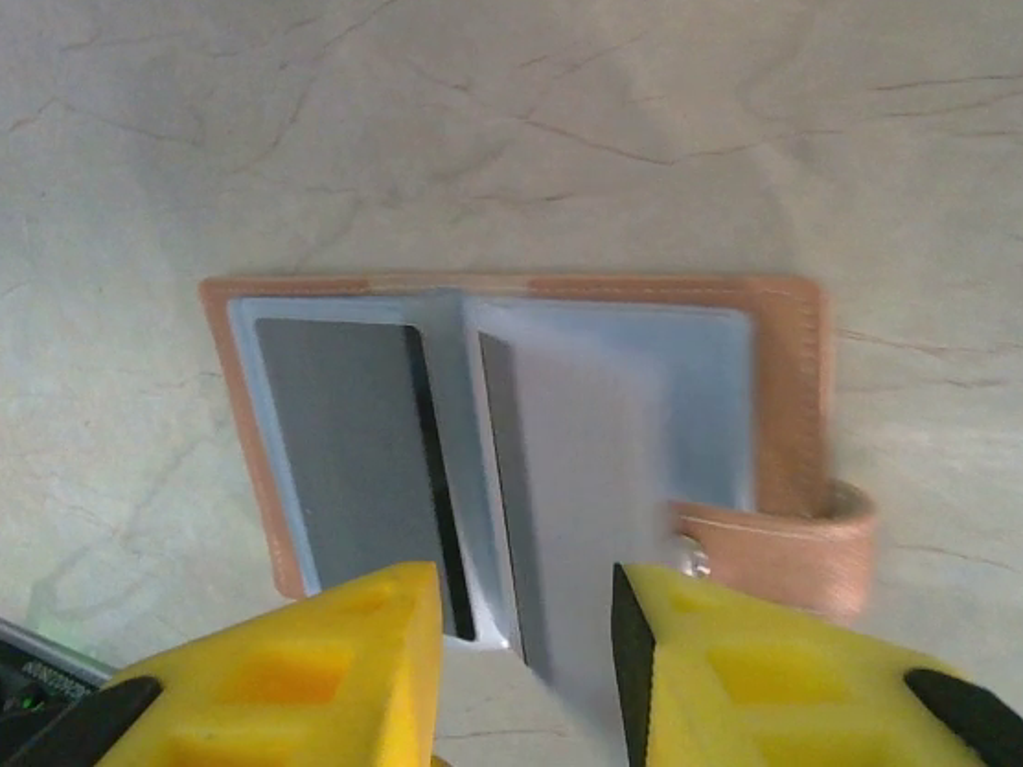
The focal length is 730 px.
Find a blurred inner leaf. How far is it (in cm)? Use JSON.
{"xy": [562, 510], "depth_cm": 15.9}
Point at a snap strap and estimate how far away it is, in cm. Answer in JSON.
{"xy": [786, 538], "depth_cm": 13.8}
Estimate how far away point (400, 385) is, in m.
0.166
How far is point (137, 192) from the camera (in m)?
0.207
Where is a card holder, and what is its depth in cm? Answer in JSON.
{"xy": [543, 418], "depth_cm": 15.5}
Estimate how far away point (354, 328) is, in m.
0.167
